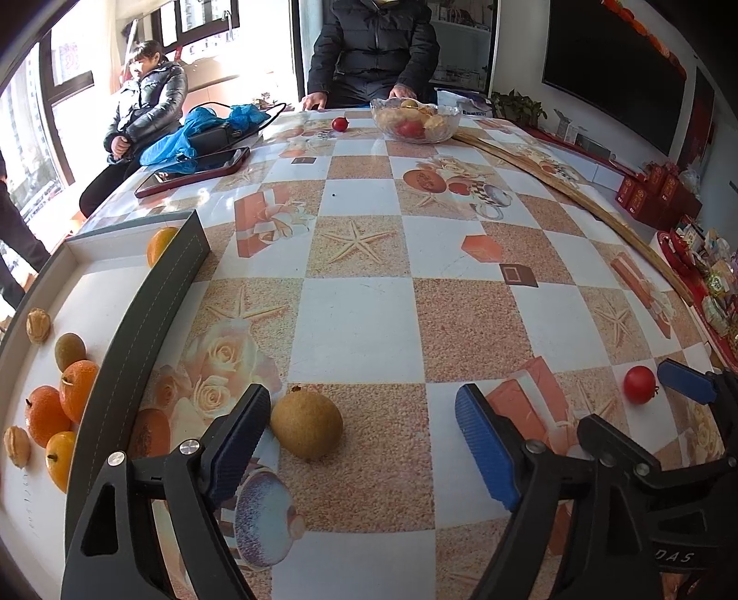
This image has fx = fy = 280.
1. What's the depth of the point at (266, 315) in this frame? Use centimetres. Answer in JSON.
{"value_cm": 14.7}
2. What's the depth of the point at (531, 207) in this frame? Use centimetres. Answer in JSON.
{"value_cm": 22.6}
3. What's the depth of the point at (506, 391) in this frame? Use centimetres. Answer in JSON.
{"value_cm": 12.0}
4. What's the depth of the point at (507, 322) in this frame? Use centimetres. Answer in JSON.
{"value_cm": 14.5}
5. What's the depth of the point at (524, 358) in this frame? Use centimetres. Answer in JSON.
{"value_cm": 13.1}
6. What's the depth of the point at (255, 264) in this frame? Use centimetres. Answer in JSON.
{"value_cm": 17.0}
